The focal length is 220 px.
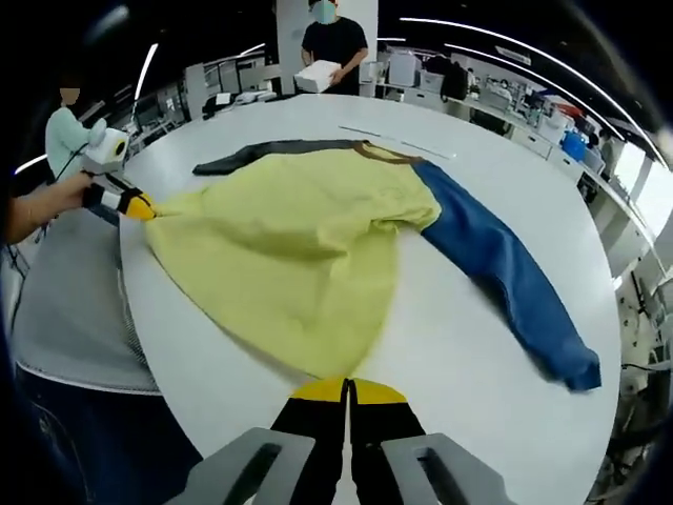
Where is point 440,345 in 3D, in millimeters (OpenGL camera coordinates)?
(76, -58, -161)

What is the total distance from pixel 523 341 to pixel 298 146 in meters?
0.475

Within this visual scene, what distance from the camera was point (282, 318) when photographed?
0.578 feet

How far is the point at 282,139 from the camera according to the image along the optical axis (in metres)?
0.449

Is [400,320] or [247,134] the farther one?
[247,134]

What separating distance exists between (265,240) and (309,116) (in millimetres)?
613

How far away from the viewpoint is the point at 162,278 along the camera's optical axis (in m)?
0.203

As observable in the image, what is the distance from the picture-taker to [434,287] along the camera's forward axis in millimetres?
195

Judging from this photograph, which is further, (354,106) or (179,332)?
(354,106)

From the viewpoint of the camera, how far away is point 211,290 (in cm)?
19.2

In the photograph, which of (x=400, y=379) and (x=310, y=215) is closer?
(x=400, y=379)

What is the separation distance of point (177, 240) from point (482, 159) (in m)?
0.617

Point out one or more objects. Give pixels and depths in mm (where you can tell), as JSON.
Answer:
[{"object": "white box", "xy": [315, 76]}, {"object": "person", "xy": [328, 47]}, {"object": "brownish collar", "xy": [384, 154], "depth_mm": 361}]

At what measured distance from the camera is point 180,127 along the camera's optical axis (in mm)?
990

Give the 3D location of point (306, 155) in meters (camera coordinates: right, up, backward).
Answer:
(-0.070, 0.216, -0.364)

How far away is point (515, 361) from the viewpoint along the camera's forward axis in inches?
5.67

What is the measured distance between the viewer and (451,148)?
0.422 metres

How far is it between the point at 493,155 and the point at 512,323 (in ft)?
1.698
